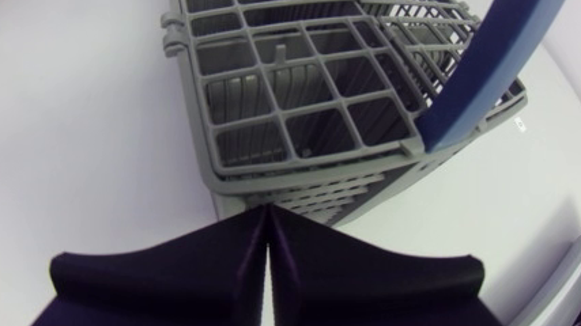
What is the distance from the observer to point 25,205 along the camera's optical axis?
0.518 ft

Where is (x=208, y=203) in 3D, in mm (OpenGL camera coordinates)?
(-51, -26, -190)

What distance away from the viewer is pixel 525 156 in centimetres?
26.5

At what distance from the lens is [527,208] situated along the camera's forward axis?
0.237 metres

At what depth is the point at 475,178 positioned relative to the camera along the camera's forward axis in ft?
0.782

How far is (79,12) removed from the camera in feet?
0.775

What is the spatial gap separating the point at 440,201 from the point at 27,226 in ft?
0.997

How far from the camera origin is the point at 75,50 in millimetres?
217

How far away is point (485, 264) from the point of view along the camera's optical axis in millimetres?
206

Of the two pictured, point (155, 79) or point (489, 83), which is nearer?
point (489, 83)

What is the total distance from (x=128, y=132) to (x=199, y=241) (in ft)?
0.547

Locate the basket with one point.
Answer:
[298, 50]

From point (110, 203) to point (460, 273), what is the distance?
0.196 metres

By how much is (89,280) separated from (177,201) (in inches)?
6.19

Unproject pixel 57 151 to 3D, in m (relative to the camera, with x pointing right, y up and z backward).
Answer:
(-0.169, 0.004, -0.180)

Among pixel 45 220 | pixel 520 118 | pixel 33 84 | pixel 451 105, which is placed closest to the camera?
pixel 451 105

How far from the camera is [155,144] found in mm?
199

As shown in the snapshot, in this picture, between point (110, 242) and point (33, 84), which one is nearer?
point (110, 242)
